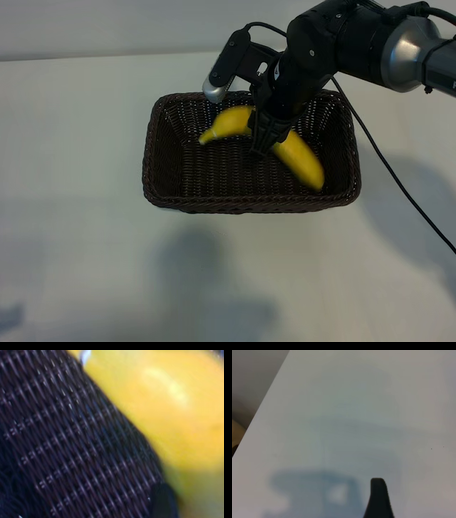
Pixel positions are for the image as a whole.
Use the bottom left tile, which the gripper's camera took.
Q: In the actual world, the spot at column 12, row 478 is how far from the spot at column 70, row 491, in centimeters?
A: Roughly 4.9 cm
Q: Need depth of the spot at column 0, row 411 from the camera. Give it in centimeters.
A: Roughly 20.2 cm
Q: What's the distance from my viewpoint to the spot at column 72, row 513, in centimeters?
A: Roughly 22.0 cm
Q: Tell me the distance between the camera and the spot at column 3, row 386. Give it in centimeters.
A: Roughly 20.2 cm
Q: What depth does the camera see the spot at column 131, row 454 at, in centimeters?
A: Roughly 23.2 cm
